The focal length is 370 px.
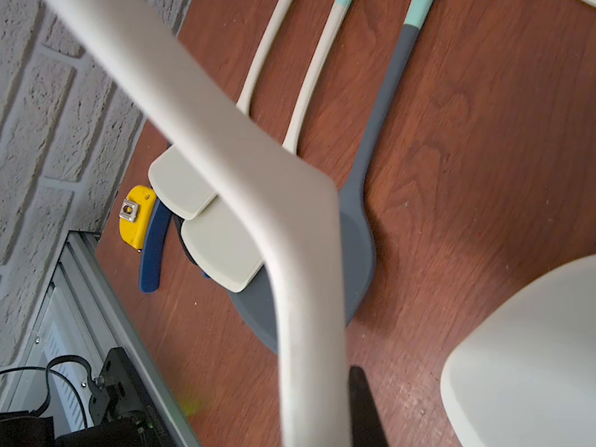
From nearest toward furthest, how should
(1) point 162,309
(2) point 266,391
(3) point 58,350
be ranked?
1. (2) point 266,391
2. (1) point 162,309
3. (3) point 58,350

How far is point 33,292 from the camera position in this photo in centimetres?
56.2

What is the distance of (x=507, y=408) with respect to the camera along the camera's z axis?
139 millimetres

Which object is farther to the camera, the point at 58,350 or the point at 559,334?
the point at 58,350

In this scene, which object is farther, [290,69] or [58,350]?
[58,350]

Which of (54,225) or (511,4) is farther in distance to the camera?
(54,225)

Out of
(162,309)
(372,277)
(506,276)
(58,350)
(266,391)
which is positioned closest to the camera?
(506,276)

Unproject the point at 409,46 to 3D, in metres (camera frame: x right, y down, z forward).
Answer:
(0.071, -0.104, 0.216)

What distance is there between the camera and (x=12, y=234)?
51.2 centimetres

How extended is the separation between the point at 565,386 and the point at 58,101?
1.792 ft

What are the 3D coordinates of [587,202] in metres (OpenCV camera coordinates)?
(0.135, -0.009, 0.158)

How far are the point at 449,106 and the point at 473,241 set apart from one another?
75 mm

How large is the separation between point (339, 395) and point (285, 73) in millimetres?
275

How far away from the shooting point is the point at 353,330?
0.234 meters

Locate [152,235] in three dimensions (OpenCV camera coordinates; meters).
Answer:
(-0.137, 0.008, 0.379)

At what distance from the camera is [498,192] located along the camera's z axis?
0.602 feet

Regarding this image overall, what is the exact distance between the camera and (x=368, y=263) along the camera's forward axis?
0.213 m

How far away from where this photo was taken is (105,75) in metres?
0.483

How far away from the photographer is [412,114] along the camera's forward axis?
0.220 metres

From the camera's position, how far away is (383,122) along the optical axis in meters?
0.226

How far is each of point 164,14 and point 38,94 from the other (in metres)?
0.174

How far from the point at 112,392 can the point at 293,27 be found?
35.5cm

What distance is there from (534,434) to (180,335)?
0.290 metres
